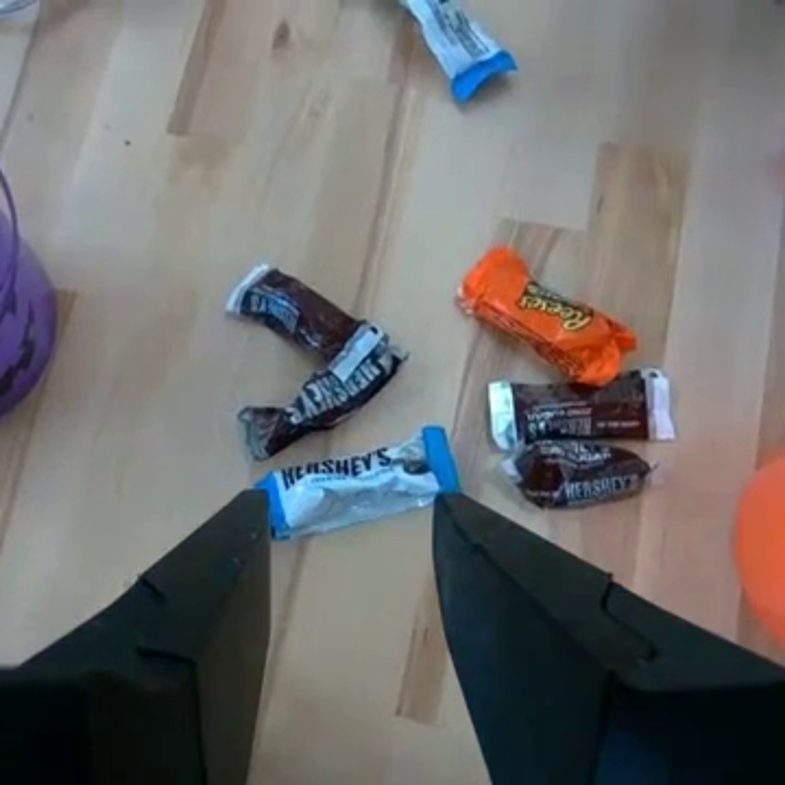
Exercise: find the lateral displacement from the fingertips to the orange candy wrapper near (568,330). Measure in cm.
Right 11.0 centimeters.
how much further forward from the gripper tips to the orange candy wrapper near (568,330)
Measure in cm.
20.2 centimeters.
